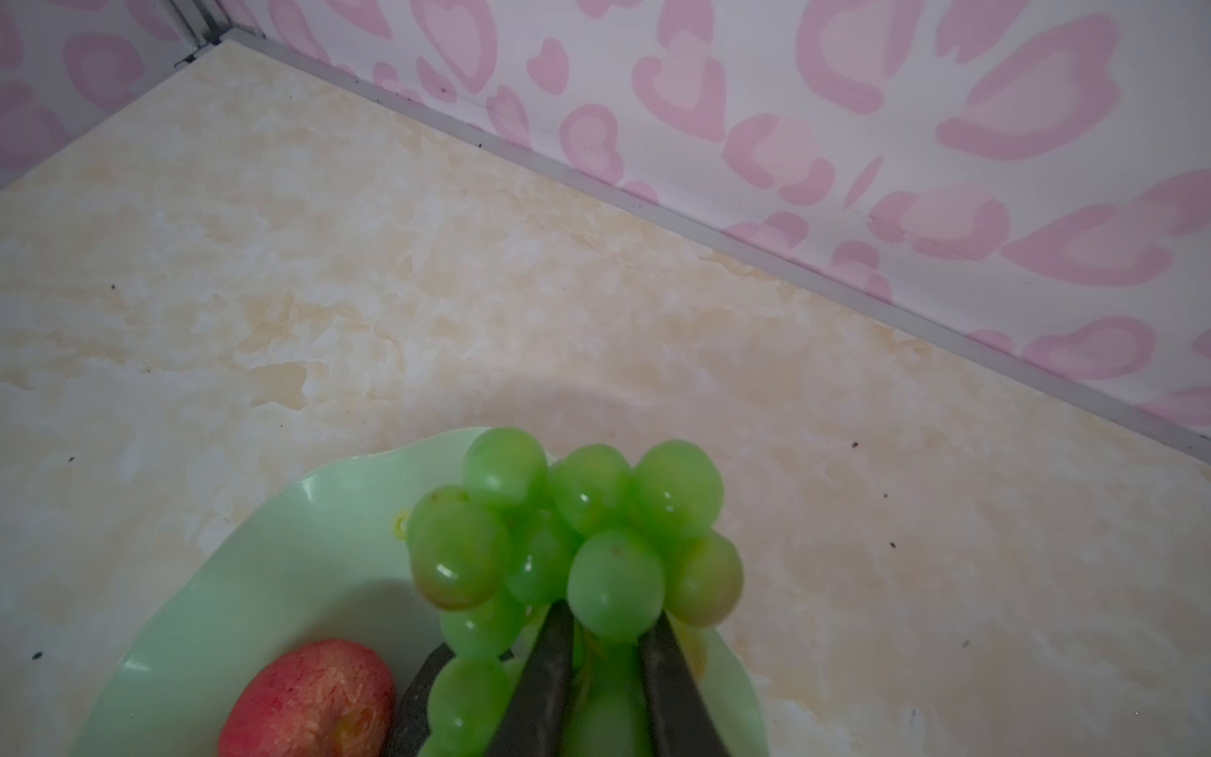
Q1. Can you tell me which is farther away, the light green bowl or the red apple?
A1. The light green bowl.

